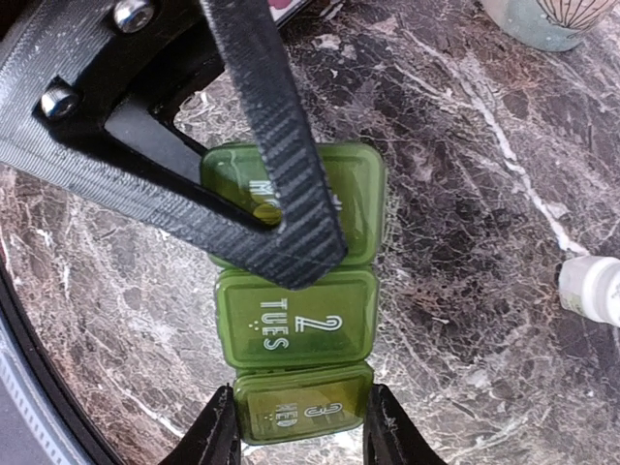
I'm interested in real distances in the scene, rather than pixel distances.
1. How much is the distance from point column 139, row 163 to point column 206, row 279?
Around 13.1 cm.
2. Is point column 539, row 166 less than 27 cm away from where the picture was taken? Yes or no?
Yes
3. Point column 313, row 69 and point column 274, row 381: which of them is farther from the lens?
That would be point column 313, row 69.
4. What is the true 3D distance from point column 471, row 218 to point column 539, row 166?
Somewhere around 4.9 cm.
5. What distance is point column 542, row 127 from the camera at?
Point column 542, row 127 sits about 13.9 cm away.
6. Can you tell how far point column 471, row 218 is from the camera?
The depth is 14.9 cm.
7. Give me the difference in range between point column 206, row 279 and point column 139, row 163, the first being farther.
It's 12.2 cm farther away.
